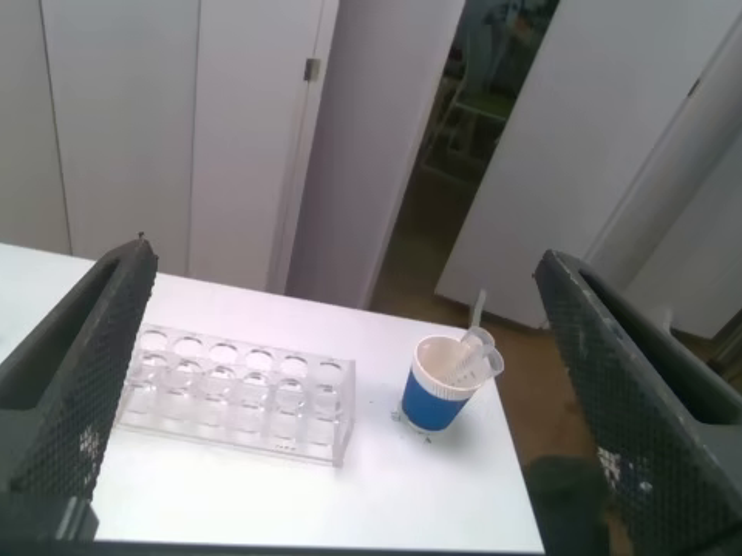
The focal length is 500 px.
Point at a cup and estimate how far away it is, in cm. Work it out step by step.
Location: (436, 394)
Endpoints: (404, 413), (471, 347)
Size in the image = sqrt((471 - 404)**2 + (413 - 347)**2) = 94 px
Physical size ~ 10.4 cm
Distance = focal length * physical size / size in the image = 500 * 10.4 / 94 = 55.3 cm
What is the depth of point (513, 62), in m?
2.603
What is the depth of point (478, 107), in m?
2.572
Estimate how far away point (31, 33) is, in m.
1.250
